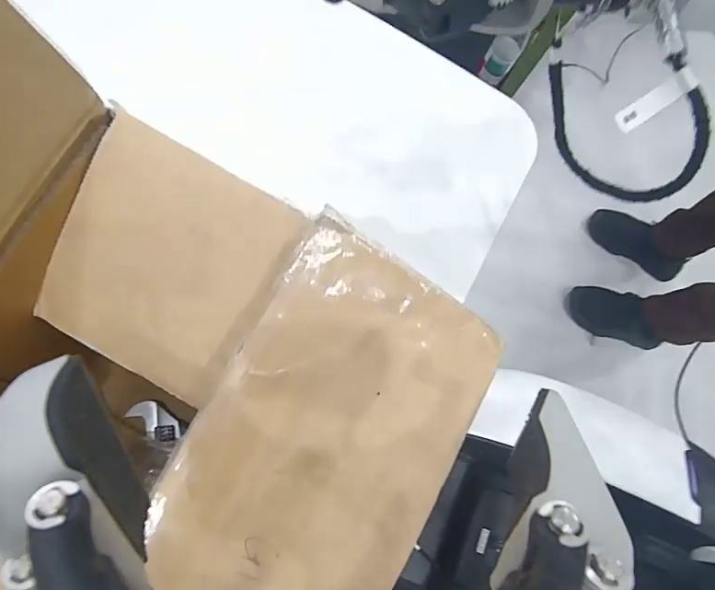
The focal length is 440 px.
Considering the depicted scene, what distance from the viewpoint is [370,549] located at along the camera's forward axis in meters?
0.186

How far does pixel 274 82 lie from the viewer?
17.50 inches

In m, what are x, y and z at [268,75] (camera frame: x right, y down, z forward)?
(-0.085, -0.207, 0.445)

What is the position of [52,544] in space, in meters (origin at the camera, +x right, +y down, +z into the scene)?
(-0.049, 0.039, 0.059)

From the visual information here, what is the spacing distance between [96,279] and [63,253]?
2.2 cm

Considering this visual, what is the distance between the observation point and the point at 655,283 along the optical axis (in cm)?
121.9

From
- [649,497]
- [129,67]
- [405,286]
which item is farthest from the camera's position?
[649,497]

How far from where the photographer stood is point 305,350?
7.97 inches

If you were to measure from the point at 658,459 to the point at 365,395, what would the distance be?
727 millimetres

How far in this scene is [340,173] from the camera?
0.432 m

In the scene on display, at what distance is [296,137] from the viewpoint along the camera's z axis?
0.434 m

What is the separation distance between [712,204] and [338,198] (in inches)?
37.86

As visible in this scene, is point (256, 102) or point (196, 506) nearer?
point (196, 506)

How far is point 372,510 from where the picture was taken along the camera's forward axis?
191 millimetres

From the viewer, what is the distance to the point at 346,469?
19.3cm

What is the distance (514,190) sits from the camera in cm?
46.3

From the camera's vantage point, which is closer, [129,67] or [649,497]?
[129,67]

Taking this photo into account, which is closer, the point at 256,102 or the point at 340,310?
the point at 340,310

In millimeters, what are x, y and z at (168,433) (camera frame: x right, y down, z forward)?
(-149, 108, 323)

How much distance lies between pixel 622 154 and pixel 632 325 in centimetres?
53.0

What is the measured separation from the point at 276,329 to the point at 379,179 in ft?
0.894

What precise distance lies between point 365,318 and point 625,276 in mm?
1213

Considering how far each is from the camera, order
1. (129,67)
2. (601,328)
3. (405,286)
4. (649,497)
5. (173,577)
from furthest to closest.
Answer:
(601,328) > (649,497) > (129,67) > (405,286) > (173,577)
